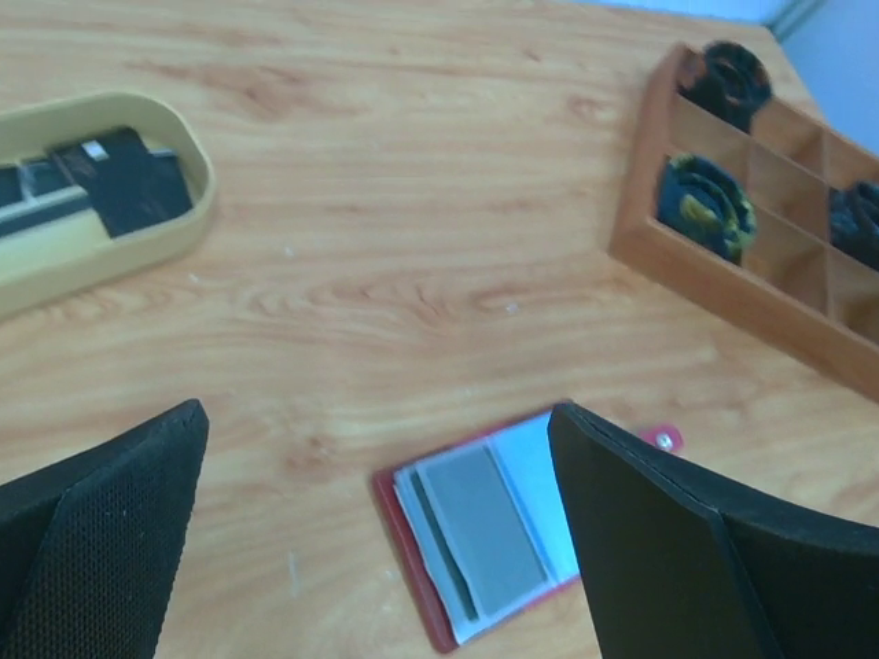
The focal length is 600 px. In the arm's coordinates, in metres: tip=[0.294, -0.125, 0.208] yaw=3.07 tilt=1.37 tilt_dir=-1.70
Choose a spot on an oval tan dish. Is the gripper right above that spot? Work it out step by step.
Oval tan dish: pixel (3, 275)
Spot straight below the gripper: (275, 535)
Gap right in the picture ≈ -0.162 m
Gap up in the picture ≈ 0.120 m
Picture right, in the arm's axes = (cos(yaw), sin(yaw)) = (cos(3.07), sin(3.07)) = (-0.997, 0.072)
Picture up, in the arm's axes = (-sin(yaw), cos(yaw)) = (-0.072, -0.997)
Move = gap right × picture right + gap up × picture up = -0.162 × (-0.997, 0.072) + 0.120 × (-0.072, -0.997) = (0.153, -0.131) m
Goal = tip + move = (0.294, -0.125) + (0.153, -0.131) = (0.447, -0.256) m
Length of the move = √(0.153² + (-0.131)²) = 0.201 m
Lined up (within 0.02 m)? 0.201 ≥ 0.02, so no
